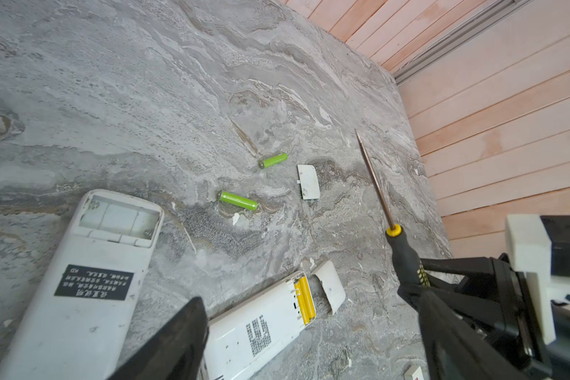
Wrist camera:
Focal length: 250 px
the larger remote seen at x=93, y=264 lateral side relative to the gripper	Left.
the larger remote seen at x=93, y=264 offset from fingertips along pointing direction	6.2 cm.
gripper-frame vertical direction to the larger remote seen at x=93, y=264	Down.
